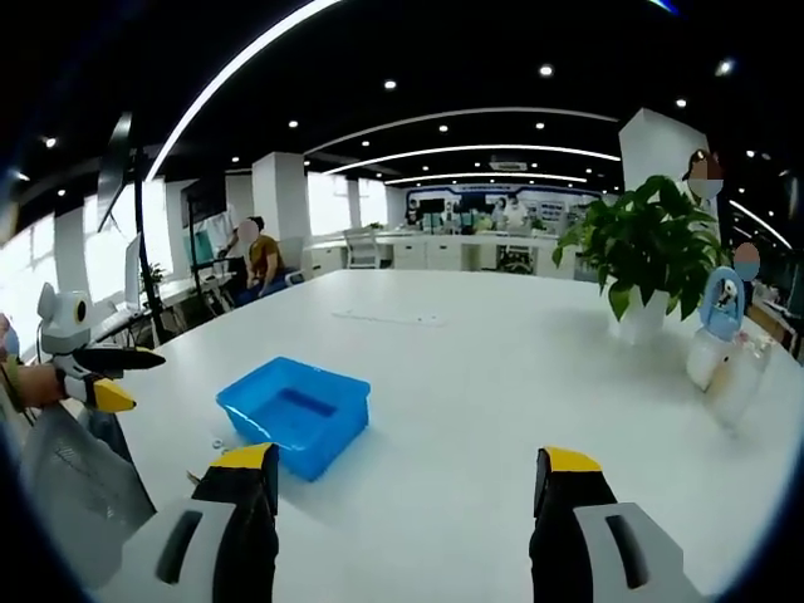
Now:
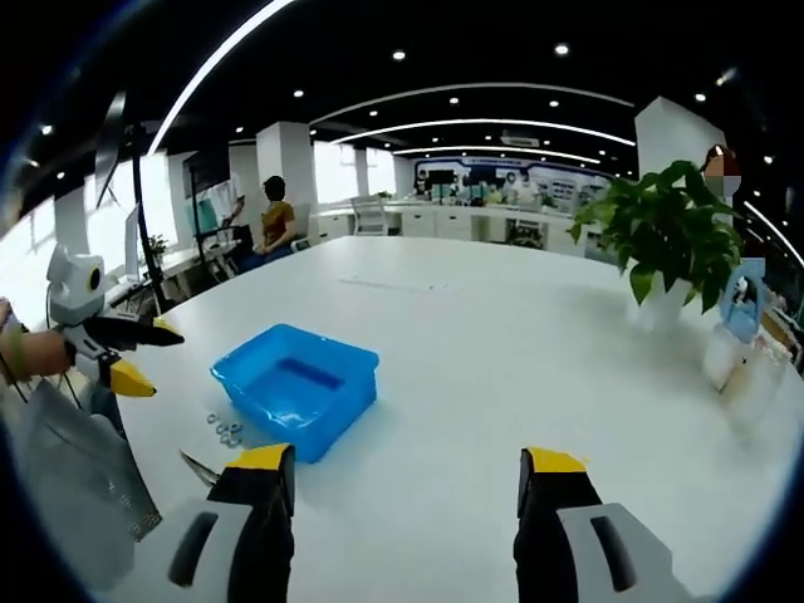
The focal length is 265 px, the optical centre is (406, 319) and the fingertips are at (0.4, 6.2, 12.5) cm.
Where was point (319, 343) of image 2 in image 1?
[315, 374]
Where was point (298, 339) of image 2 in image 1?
[296, 371]
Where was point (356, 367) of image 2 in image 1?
[348, 395]
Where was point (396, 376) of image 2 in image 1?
[388, 404]
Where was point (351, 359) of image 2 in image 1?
[344, 388]
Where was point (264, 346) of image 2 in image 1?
[265, 377]
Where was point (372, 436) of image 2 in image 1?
[366, 458]
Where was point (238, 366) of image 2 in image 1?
[241, 396]
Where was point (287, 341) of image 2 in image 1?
[286, 373]
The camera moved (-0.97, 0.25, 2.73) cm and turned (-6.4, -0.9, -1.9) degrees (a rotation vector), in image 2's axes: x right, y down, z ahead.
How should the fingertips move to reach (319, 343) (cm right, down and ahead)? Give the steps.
Same point in image 1: (315, 374)
Lens distortion: small
Without the rotation = (315, 374) rotated by (6.4, 0.9, 1.9) degrees = (320, 341)
Disparity in y = 341 - 343 = -2 px, too small to triangulate
Depth ≈ 29.3 cm
Right of the camera ≈ -9.9 cm
Down from the camera ≈ 2.8 cm
Offset = (right, down, depth) - fingertips = (-9.9, 2.8, 29.3) - (0.4, 6.2, 12.5) = (-10.3, -3.4, 16.8) cm
Would the fingertips close on that exact spot? no
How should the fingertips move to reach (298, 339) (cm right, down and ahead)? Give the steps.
Same point in image 1: (296, 371)
Lens distortion: small
Without the rotation = (296, 371) rotated by (6.4, 0.9, 1.9) degrees = (301, 337)
Disparity in x = 301 - 298 = 3 px, too small to triangulate
Depth ≈ 31.3 cm
Right of the camera ≈ -13.5 cm
Down from the camera ≈ 2.5 cm
Offset = (right, down, depth) - fingertips = (-13.5, 2.5, 31.3) - (0.4, 6.2, 12.5) = (-13.9, -3.7, 18.8) cm
Would the fingertips close on that exact spot? no
